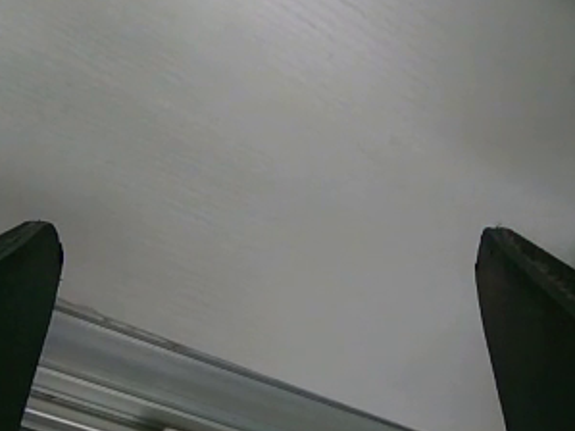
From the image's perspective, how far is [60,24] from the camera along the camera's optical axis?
0.997ft

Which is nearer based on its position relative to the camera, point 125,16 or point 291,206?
point 125,16

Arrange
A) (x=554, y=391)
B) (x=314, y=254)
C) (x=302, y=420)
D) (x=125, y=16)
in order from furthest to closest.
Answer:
(x=302, y=420) > (x=314, y=254) > (x=125, y=16) > (x=554, y=391)

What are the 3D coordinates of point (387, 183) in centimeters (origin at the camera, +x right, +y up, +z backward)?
(4.8, 1.6, -36.3)

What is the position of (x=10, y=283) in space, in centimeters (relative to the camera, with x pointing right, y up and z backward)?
(-4.7, -1.1, -12.8)

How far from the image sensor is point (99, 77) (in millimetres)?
315

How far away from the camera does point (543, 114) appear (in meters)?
0.370

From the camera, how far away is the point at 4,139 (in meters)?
0.314

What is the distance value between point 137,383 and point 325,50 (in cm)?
18.1

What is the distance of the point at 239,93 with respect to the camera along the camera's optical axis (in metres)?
0.331

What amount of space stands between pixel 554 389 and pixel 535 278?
0.66 inches

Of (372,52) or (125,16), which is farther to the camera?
(372,52)

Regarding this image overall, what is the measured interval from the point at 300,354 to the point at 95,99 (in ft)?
0.533

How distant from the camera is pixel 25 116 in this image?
31.3 centimetres

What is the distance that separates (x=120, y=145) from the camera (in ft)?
1.072

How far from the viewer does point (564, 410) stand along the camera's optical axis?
104mm

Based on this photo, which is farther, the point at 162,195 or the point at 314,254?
the point at 314,254

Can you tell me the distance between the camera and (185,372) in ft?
1.224

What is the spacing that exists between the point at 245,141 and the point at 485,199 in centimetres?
12.7

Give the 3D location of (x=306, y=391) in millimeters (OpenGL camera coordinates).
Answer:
(10, -89, -393)

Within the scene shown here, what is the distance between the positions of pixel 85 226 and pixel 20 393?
0.206 metres

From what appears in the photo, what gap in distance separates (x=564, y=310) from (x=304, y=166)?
253 mm

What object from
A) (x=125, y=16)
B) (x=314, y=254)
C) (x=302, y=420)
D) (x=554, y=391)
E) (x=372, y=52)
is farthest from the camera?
(x=302, y=420)
